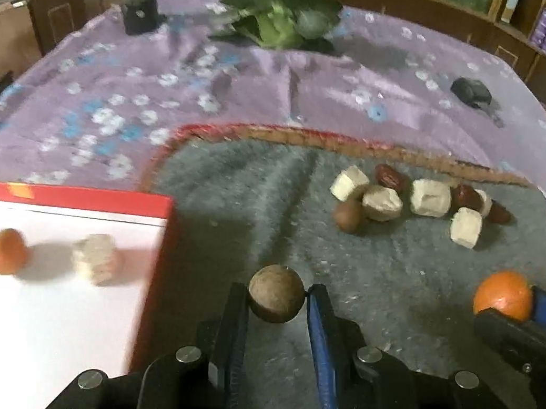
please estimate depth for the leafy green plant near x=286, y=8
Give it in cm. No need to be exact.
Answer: About 34 cm.
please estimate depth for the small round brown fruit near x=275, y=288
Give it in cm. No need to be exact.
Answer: About 11 cm.
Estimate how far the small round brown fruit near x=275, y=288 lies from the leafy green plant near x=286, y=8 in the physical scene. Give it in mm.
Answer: My estimate is 361 mm.
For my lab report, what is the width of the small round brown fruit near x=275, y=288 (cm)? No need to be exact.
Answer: Close to 2 cm.
